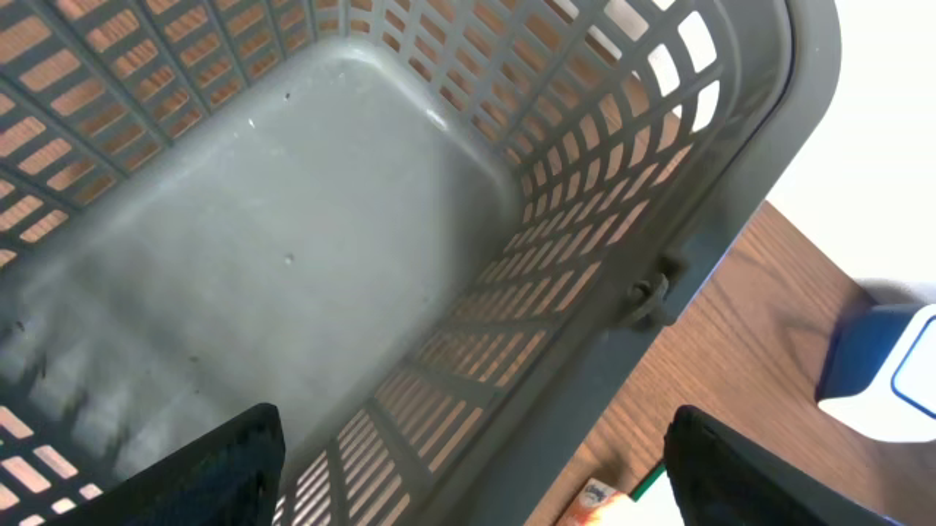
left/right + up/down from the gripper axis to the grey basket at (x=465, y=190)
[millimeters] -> 5 left / 51 down
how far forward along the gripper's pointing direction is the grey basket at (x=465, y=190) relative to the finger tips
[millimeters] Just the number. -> 323
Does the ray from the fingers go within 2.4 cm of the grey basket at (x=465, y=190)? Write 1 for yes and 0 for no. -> 0
